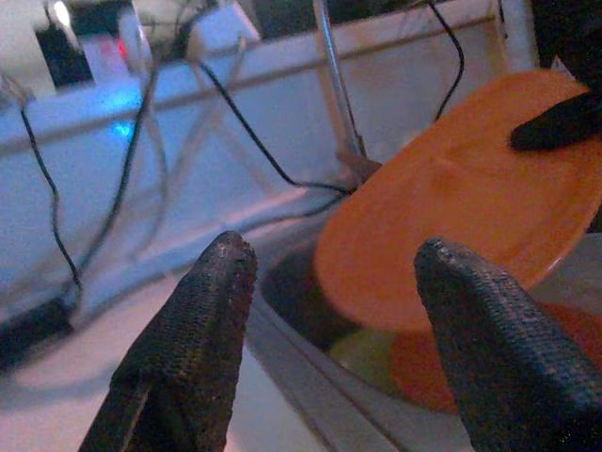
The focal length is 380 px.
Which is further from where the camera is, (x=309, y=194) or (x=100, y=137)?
(x=309, y=194)

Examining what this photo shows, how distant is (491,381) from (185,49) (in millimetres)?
487

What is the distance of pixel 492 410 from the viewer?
0.067 meters

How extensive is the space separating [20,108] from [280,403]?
1.266ft

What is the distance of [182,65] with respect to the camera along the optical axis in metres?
0.448

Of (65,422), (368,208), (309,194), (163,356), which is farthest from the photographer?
(309,194)

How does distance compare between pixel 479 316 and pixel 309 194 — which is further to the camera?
pixel 309 194

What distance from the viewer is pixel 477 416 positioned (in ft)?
0.235

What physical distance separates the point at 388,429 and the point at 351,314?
0.260 ft

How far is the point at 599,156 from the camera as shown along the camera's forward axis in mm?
200

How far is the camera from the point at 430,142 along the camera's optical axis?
33.3 cm

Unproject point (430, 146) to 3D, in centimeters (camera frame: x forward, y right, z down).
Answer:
(33.0, 11.2, -7.4)

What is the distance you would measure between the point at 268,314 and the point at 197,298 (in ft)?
0.887

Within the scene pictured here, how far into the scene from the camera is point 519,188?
0.230 meters

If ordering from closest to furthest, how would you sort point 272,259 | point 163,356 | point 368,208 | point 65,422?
point 163,356 < point 65,422 < point 368,208 < point 272,259

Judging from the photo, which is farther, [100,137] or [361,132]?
[361,132]

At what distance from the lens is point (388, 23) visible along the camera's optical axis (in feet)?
1.822

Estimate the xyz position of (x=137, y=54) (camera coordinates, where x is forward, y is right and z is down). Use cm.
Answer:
(44.8, -19.6, -21.2)

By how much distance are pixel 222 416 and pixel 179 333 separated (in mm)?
22

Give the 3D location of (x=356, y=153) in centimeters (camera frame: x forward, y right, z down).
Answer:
(51.8, 7.3, -10.5)

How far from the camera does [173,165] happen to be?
458 mm

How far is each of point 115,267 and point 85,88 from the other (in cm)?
20.3

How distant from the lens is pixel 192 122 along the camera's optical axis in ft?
1.506
